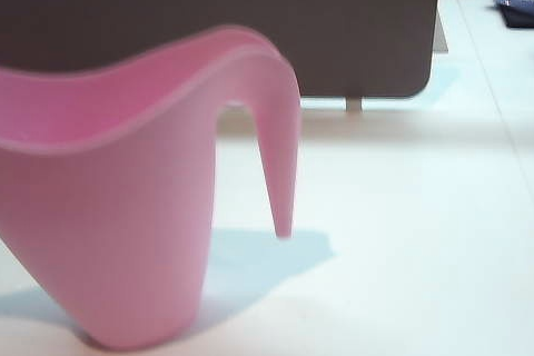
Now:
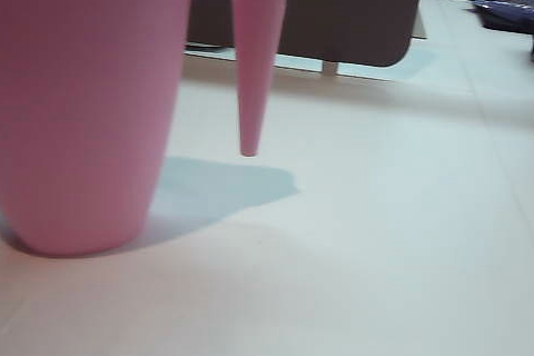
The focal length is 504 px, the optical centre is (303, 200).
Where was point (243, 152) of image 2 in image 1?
[278, 236]
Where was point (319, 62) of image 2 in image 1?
[343, 100]
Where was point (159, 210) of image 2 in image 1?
[210, 290]
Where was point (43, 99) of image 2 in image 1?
[103, 238]
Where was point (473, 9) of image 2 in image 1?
[494, 6]
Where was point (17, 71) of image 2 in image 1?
[79, 221]
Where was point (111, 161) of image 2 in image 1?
[164, 272]
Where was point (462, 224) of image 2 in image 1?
[494, 274]
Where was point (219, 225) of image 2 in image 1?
[264, 300]
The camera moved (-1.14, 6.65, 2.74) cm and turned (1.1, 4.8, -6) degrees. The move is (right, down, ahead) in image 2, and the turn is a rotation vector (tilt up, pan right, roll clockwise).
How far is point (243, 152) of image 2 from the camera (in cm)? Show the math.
In image 1: (278, 236)
Lens distortion: small
Without the rotation = (278, 236) rotated by (-1.1, -4.8, 6) degrees = (231, 241)
Shift in y = 241 − 152 = 89 px
Pixels from centre = 241 − 200 = 41 px
Depth = (focal length × move down − pixels from centre × move ahead) ÷ shift = (504 × 6.65 − 41 × 2.74) ÷ 89 = (3351.6 − 112.34) ÷ 89 = 3239.26 ÷ 89 = 36.4 cm
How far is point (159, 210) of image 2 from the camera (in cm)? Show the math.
In image 1: (210, 290)
Lens distortion: small
Without the rotation = (210, 290) rotated by (-1.1, -4.8, 6) degrees = (156, 289)
Shift in y = 289 − 210 = 79 px
Pixels from centre = 289 − 200 = 89 px
Depth = (focal length × move down − pixels from centre × move ahead) ÷ shift = (504 × 6.65 − 89 × 2.74) ÷ 79 = (3351.6 − 243.86) ÷ 79 = 3107.74 ÷ 79 = 39.3 cm
